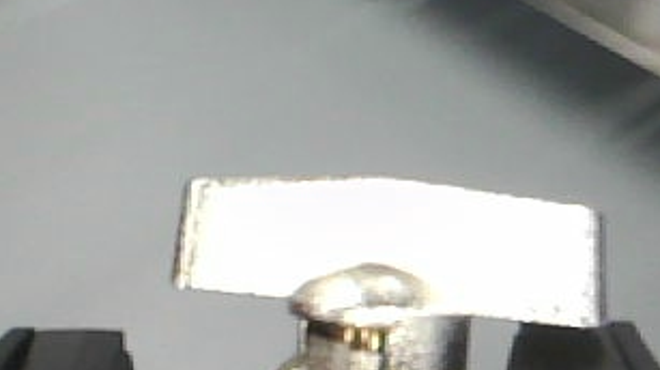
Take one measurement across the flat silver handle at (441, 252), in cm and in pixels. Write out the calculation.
Physical size ≈ 5.2 cm
Edges: (179, 231), (601, 266)
Size in pixels = sqrt((601 - 179)^2 + (266 - 231)^2) = 423 px
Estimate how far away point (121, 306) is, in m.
1.487
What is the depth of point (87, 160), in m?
1.715
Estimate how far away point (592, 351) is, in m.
0.110
